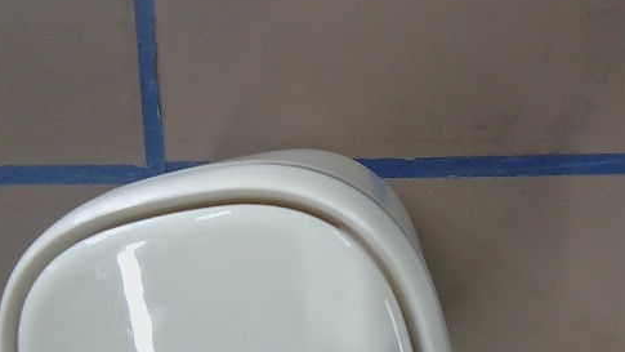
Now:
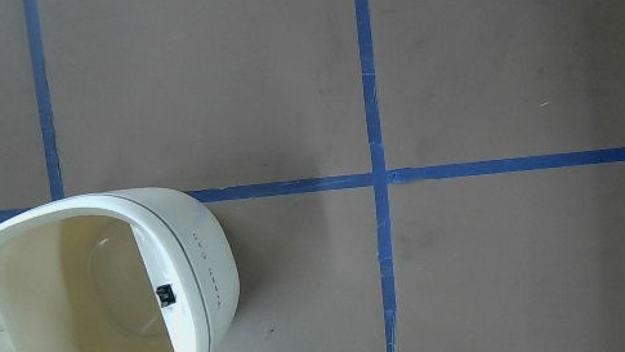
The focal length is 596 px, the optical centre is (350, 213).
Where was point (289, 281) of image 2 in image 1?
[495, 310]
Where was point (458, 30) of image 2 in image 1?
out of view
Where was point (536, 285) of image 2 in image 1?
out of view
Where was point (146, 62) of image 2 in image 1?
out of view
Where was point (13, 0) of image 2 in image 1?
out of view
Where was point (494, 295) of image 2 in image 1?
out of view
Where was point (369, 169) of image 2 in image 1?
out of view
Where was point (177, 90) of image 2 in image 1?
out of view
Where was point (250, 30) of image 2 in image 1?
out of view
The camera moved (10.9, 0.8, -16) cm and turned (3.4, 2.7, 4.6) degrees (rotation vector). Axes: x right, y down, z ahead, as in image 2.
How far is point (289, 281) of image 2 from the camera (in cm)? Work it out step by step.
Match in image 1: (495, 310)
Lens distortion: small
Corrected for the turn = (495, 310) rotated by (-3.4, -2.7, -4.6) degrees = (476, 335)
Disparity in x = 476 - 289 = 187 px
Pixels from centre = 476 - 350 = 126 px
Depth = (focal length * move right - pixels from centre * move ahead) / disparity = (596 * 10.9 - 126 * (-16)) / 187 = (6496.4 - (-2016)) / 187 = 8512.4 / 187 = 45.5 cm
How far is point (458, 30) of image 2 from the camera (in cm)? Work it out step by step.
Match in image 1: out of view, so can't triangulate
Depth ≈ 42.8 cm
